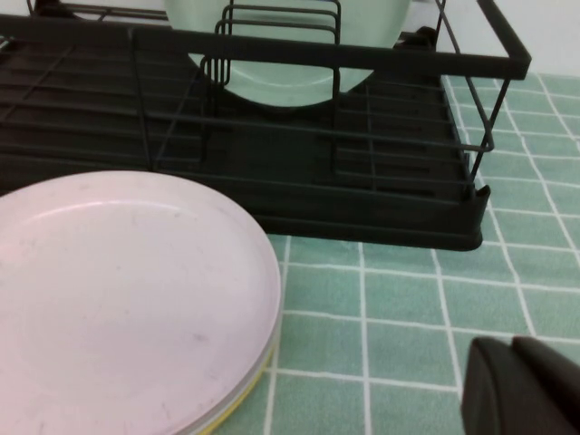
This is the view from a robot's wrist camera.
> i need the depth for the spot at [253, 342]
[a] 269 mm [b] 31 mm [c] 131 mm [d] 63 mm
[a] 269 mm
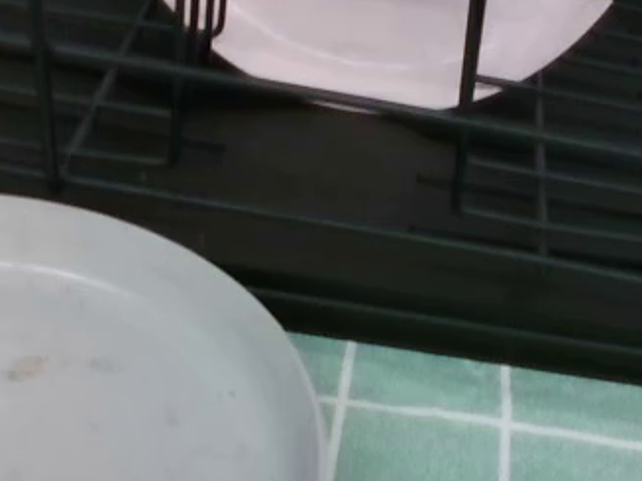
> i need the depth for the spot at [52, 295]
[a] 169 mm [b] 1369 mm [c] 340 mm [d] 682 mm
[c] 340 mm
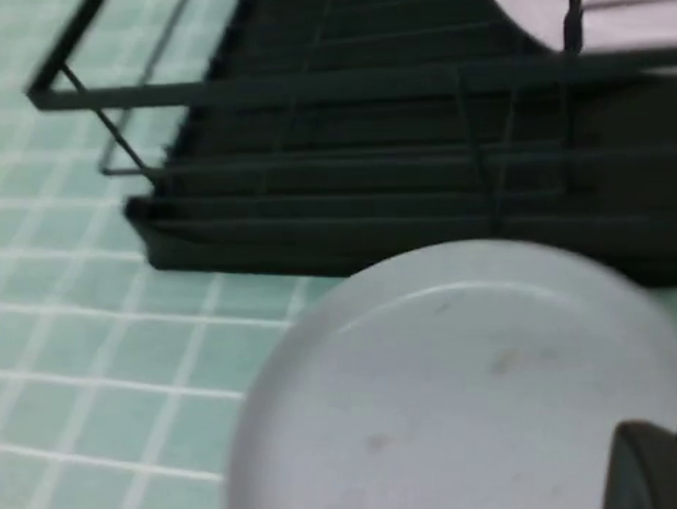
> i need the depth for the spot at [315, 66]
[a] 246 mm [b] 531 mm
[b] 531 mm
